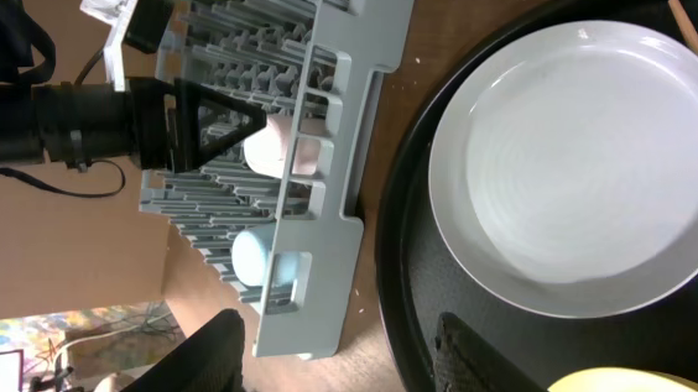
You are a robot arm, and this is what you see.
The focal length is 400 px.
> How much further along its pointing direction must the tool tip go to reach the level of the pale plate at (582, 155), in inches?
Close to 6.9 in.
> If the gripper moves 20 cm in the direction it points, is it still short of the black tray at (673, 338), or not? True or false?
False.
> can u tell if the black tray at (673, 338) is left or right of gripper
The black tray at (673, 338)? right.
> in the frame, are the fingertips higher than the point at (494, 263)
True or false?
False.
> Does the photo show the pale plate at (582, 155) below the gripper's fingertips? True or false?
False.
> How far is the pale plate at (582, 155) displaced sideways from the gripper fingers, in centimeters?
Around 16.0 cm to the right.
